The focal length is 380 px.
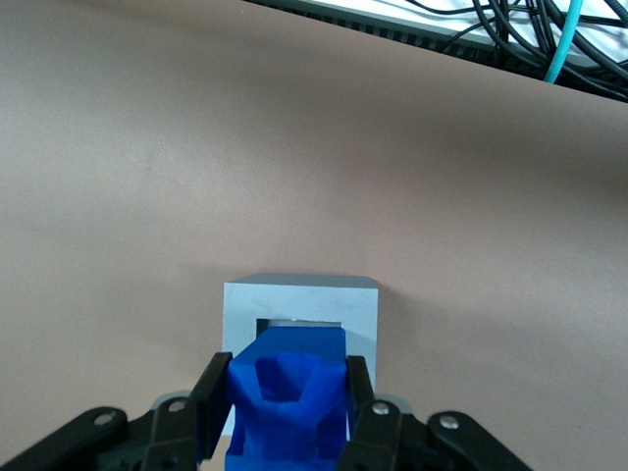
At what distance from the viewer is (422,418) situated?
289 millimetres

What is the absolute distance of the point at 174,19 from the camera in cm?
30.3

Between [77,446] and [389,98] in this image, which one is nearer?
[77,446]

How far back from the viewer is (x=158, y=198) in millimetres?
304

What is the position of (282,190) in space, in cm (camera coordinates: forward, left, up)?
(29.8, 2.9, 3.6)

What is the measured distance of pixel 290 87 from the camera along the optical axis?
0.973ft

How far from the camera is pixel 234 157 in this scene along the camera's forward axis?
30.0 cm

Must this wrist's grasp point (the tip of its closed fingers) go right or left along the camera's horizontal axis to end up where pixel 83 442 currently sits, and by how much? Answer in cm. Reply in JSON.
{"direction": "left", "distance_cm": 4.7}

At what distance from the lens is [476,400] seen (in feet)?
0.943

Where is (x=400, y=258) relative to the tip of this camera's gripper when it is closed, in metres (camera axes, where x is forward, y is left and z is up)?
(0.137, -0.073, 0.036)

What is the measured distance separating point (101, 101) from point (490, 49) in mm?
319

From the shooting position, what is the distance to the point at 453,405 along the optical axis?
28.8 cm

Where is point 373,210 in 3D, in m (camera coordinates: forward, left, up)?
(0.293, -0.042, 0.020)

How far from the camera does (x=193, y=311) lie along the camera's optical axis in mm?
303

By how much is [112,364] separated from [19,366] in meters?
0.081

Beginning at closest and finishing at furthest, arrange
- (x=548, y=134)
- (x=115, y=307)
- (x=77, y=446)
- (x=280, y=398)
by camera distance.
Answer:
(x=77, y=446) < (x=280, y=398) < (x=548, y=134) < (x=115, y=307)

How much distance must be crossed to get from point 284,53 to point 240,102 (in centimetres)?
5.1

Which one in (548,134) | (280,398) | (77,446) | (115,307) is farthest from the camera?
(115,307)

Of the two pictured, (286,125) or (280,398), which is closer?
(280,398)

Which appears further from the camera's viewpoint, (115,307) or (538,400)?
(115,307)

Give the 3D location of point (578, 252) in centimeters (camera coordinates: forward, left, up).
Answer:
(28.2, -19.6, -1.2)

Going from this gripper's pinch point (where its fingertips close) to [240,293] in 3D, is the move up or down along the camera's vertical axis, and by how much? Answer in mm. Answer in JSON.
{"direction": "up", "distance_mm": 19}

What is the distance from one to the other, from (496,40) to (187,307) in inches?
12.53

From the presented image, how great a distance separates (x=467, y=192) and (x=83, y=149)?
31.0 centimetres

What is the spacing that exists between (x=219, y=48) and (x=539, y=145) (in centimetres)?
26.0

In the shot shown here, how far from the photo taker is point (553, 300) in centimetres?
28.4

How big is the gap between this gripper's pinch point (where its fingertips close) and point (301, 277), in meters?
0.130
